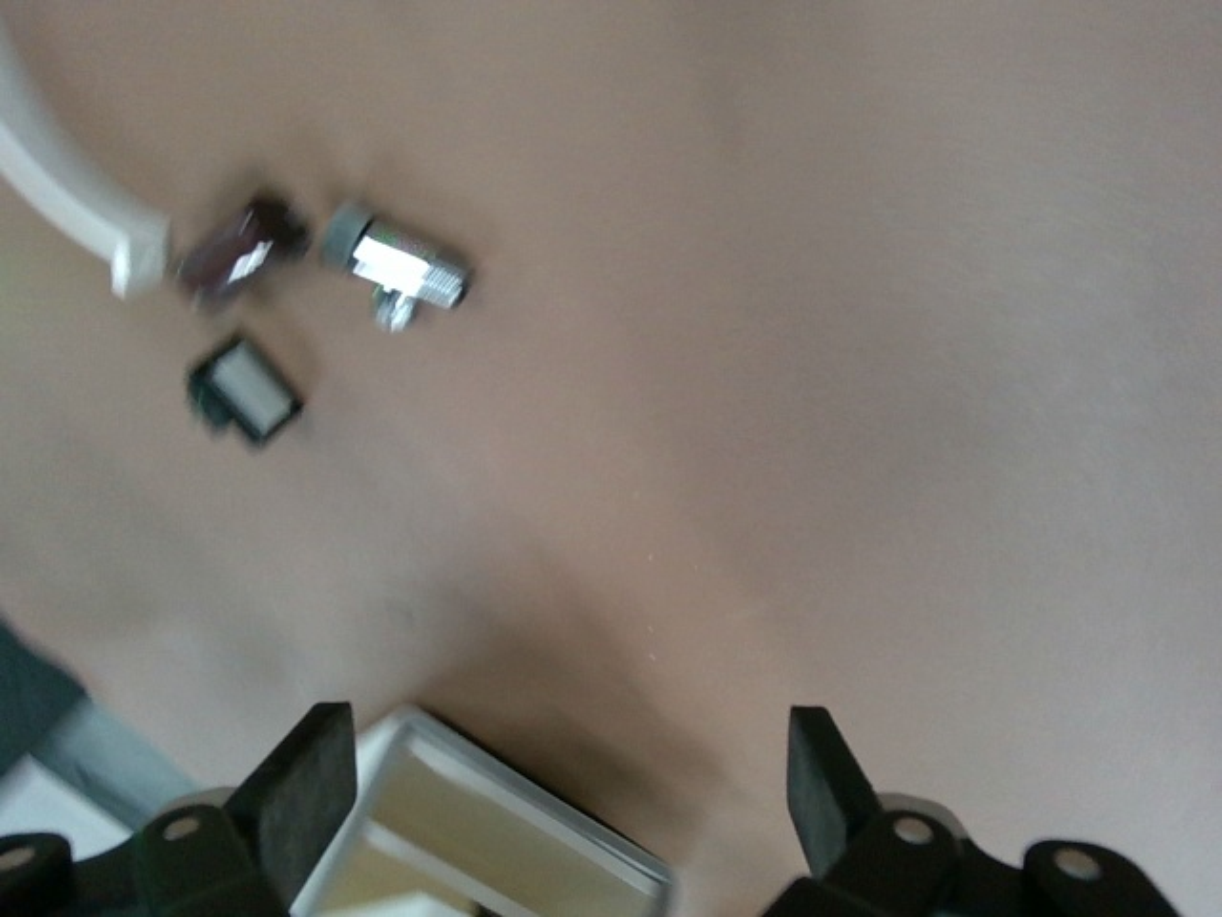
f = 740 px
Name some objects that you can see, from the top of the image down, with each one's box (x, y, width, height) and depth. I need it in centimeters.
- white curved plastic object: [0, 23, 170, 275], 32.2 cm
- dark brown object: [178, 193, 133, 111], 30.1 cm
- small black box: [187, 334, 117, 113], 36.5 cm

